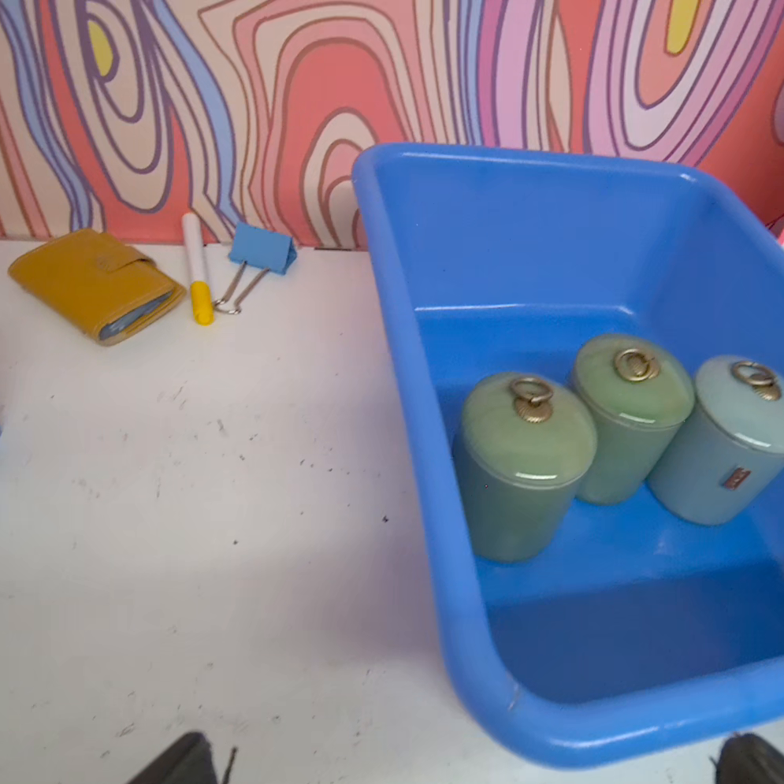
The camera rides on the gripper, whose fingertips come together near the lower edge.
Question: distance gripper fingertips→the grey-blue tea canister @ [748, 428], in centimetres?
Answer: Approximately 29.4 cm.

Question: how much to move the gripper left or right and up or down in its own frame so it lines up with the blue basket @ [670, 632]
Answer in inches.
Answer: To line the gripper up with the blue basket @ [670, 632] in its own frame, it should move 5.1 in right and 6.0 in down.

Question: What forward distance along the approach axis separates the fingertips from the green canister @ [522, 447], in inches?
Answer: That'd be 7.6 in.

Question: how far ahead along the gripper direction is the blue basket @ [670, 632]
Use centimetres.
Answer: The blue basket @ [670, 632]: 19.1 cm.

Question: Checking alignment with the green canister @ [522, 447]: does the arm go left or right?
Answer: Right, as far as I can tell.

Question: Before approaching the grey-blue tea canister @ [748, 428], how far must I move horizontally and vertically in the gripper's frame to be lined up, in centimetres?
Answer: The gripper should go 17.3 cm right and 3.9 cm down.

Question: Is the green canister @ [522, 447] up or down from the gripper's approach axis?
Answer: In the gripper's own frame, the vertical direction toward the green canister @ [522, 447] is down.

